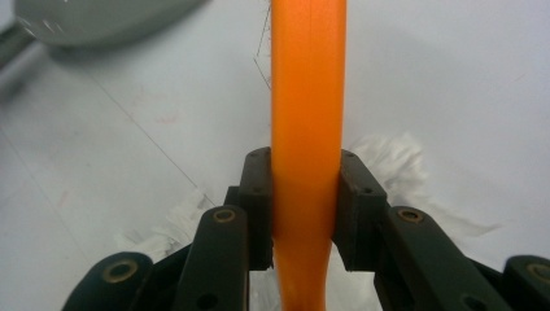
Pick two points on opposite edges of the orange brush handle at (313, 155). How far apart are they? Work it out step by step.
True size ≈ 2.0 cm
Edges: (273, 155), (339, 155)
Apparent size = 339 - 273 = 66 px
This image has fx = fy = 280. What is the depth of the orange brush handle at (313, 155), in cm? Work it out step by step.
Depth = focal length * true size / apparent size = 280 * 2.0 / 66 = 8.5 cm
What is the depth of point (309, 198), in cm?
8.8
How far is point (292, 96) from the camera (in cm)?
8.2
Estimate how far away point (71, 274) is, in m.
0.199
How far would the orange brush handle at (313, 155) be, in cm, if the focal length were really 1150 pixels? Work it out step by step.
Depth = focal length * true size / apparent size = 1150 * 2.0 / 66 = 34.8 cm
